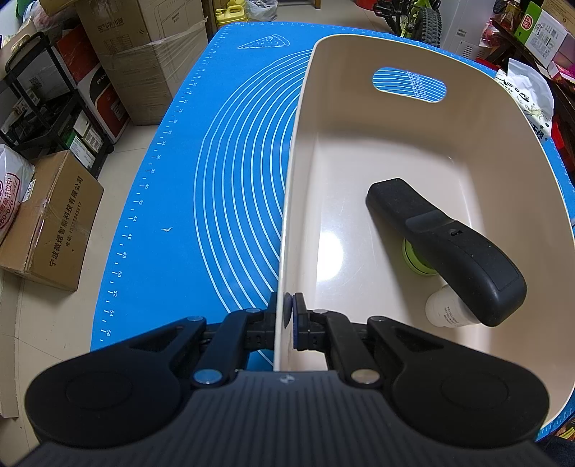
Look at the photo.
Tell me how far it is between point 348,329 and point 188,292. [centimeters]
17.4 centimeters
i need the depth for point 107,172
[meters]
0.845 meters
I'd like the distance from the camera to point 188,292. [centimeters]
22.0 centimeters
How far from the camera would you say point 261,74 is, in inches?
13.2 inches
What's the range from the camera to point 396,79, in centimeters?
33.8 centimeters
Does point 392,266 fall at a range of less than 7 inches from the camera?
no
